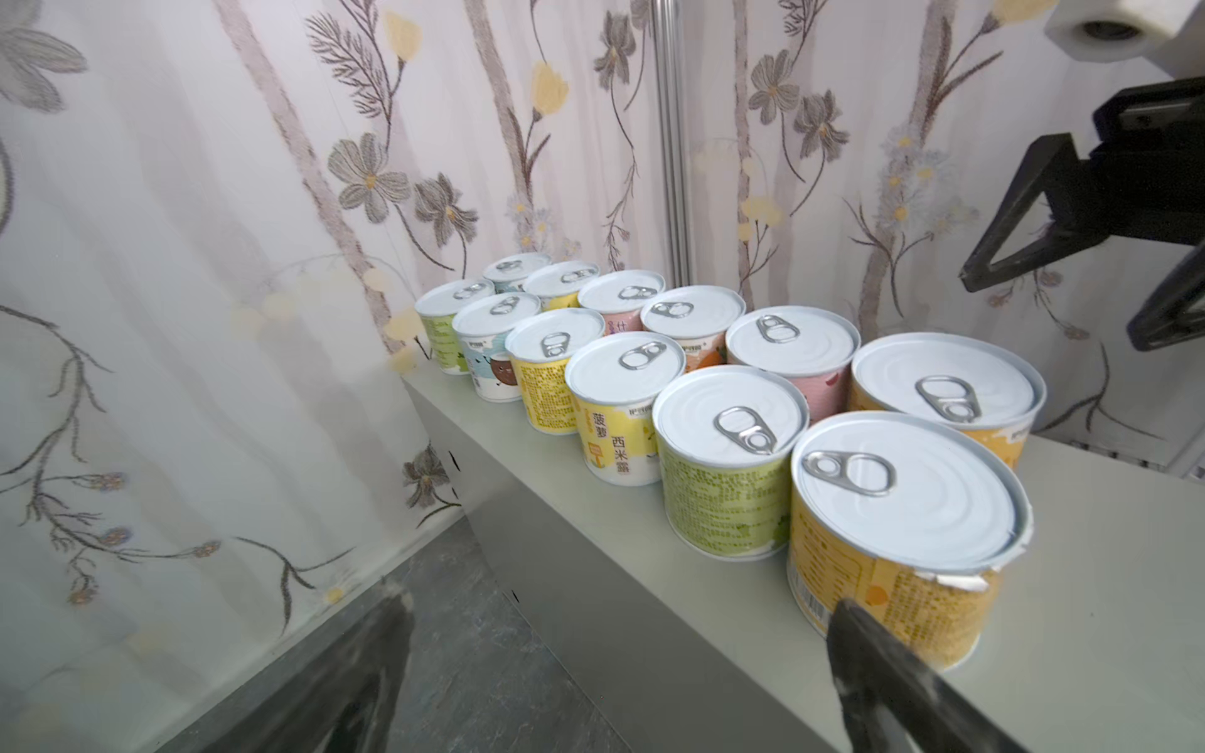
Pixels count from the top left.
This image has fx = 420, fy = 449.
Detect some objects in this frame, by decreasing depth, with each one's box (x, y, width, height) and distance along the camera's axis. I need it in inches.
yellow can: [523, 261, 77, 50], 15.2 in
green can: [415, 279, 80, 96], 15.1 in
pink can: [578, 270, 87, 65], 13.6 in
white blue can: [451, 292, 91, 110], 13.1 in
yellow can: [505, 308, 100, 127], 11.6 in
yellow can: [565, 332, 120, 154], 9.7 in
pink can: [726, 306, 134, 115], 9.4 in
green can: [653, 366, 156, 195], 7.6 in
yellow can: [849, 333, 198, 135], 7.5 in
yellow can: [788, 412, 246, 257], 5.7 in

